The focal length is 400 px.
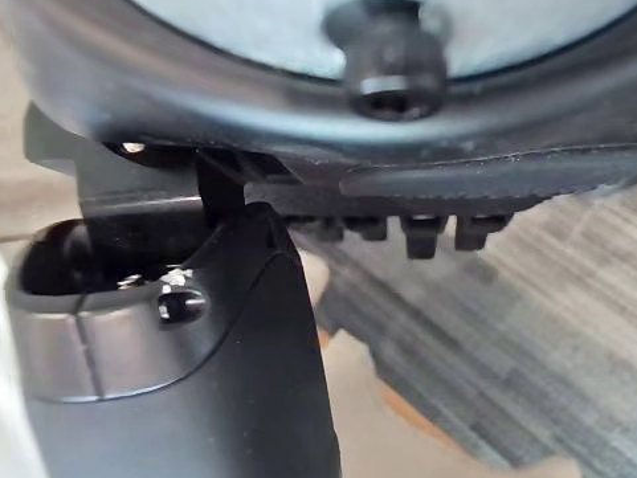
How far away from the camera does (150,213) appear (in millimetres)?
63

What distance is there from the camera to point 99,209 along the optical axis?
0.07 meters

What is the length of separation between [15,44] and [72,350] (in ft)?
0.13

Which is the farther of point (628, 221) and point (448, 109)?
point (628, 221)

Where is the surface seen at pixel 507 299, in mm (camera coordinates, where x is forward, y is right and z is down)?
(813, 404, 129)

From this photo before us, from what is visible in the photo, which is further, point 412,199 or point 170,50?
point 412,199

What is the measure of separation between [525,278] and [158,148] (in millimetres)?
873

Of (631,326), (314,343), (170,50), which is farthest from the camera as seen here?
(631,326)

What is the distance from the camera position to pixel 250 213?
6.6 centimetres

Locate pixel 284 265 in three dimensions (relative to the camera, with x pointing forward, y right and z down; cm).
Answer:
(7.0, -0.6, 0.5)

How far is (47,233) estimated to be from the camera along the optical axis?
0.07 m

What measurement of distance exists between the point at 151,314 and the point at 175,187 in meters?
0.02

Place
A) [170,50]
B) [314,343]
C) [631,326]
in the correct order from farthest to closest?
1. [631,326]
2. [314,343]
3. [170,50]

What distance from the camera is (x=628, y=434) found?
2.223ft

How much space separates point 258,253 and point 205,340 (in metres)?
0.02

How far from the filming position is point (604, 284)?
0.73m

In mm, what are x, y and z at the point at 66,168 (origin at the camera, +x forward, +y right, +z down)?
(71, -41, -11)

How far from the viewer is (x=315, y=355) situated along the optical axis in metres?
0.08

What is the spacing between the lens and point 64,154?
0.07m

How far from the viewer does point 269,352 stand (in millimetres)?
62

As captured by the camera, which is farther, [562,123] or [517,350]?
[517,350]

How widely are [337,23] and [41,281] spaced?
5.7 cm
